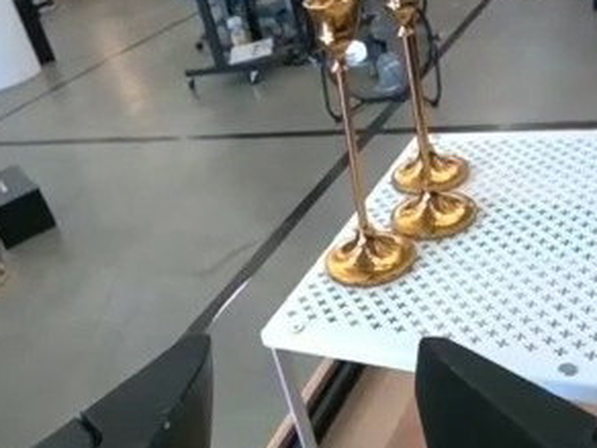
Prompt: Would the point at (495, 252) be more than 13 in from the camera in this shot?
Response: yes

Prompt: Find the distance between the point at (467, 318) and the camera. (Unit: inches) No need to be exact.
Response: 17 in

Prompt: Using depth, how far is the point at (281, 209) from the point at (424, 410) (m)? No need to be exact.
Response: 2.95 m

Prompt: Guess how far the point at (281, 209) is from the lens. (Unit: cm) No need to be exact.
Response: 305 cm

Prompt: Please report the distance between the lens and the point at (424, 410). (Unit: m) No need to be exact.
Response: 0.10 m

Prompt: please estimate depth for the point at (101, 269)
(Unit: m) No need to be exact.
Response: 3.03 m

